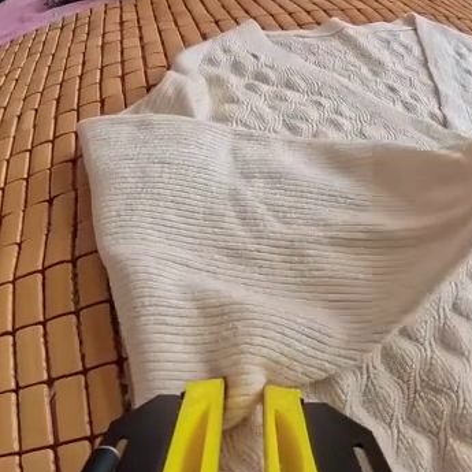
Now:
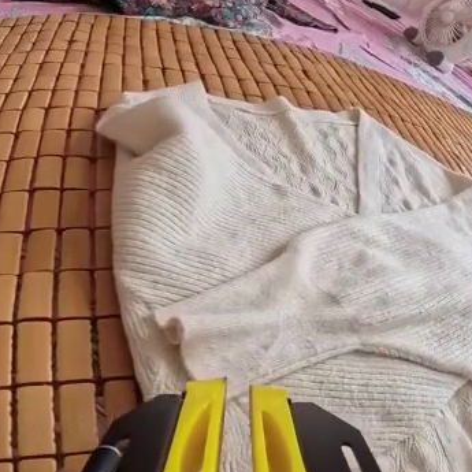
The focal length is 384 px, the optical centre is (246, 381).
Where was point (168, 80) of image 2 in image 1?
[223, 27]
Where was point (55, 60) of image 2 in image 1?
[113, 40]
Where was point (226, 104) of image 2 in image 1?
[284, 35]
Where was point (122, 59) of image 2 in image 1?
[174, 23]
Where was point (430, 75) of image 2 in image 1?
out of view
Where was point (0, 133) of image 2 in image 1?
[86, 104]
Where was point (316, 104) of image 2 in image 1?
[370, 18]
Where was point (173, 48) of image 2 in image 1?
[217, 3]
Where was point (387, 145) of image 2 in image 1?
[451, 41]
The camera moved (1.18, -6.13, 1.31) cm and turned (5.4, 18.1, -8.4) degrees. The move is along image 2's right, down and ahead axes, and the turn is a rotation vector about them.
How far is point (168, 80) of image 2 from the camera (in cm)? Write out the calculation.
In image 1: (223, 27)
Lens distortion: too large to triangulate
Depth ≈ 42.5 cm
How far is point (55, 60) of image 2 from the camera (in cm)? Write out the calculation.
In image 1: (113, 40)
Lens distortion: too large to triangulate
Depth ≈ 38.3 cm
